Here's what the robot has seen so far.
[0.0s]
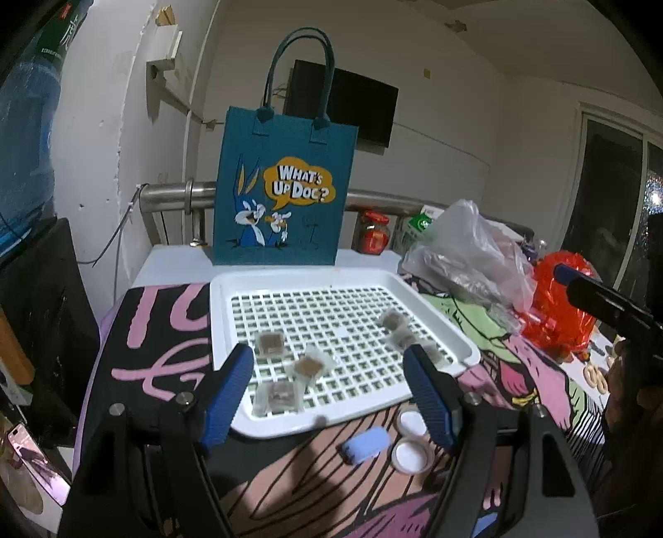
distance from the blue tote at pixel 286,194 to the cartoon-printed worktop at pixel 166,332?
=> 32.3 cm
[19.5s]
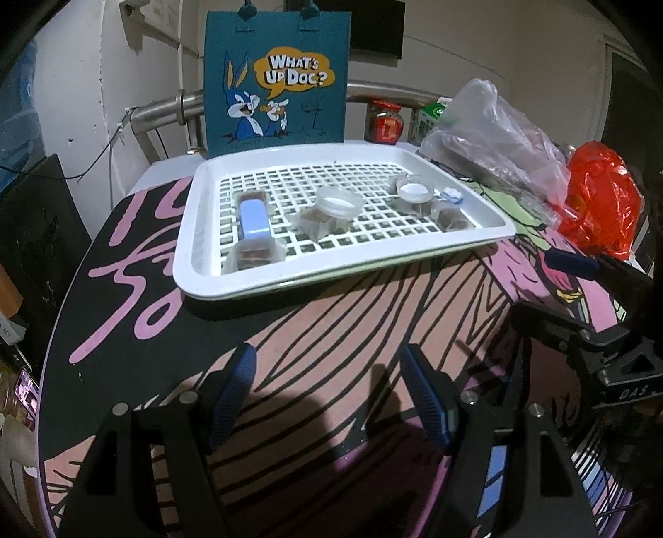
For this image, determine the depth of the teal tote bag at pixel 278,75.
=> 33.0 cm
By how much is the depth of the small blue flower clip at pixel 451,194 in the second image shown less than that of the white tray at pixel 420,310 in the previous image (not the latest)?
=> 14.2 cm
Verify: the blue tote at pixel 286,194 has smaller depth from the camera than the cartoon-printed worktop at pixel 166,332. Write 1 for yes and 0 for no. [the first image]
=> 0
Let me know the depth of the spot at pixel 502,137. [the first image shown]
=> 192.5 cm
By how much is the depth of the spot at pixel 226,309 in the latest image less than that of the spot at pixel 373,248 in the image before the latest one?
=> 45.8 cm
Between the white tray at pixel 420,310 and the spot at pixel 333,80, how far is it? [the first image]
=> 154.4 cm
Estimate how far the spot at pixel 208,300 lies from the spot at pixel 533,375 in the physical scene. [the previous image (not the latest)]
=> 52.8 cm
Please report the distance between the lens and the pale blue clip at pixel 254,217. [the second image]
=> 18.0 cm
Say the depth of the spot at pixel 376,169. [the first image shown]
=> 173.8 cm
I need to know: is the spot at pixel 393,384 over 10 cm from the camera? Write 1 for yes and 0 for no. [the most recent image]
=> 1
